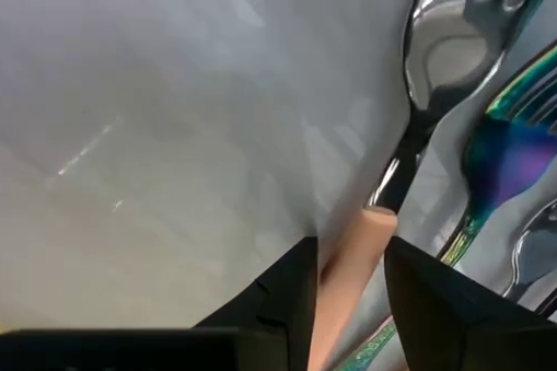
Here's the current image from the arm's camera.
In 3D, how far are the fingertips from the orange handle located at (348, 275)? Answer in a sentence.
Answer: The orange handle located at (348, 275) is located 0.7 centimeters from the end effector's fingertips.
